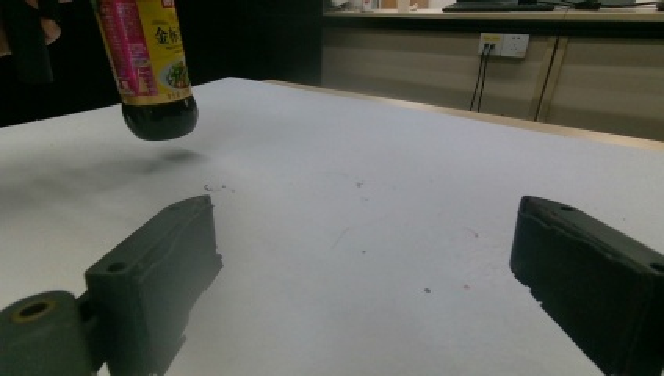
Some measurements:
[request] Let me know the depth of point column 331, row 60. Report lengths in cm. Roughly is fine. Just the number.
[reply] 173
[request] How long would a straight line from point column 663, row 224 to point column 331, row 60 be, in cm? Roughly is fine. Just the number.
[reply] 165
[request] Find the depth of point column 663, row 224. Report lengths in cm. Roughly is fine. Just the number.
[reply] 24
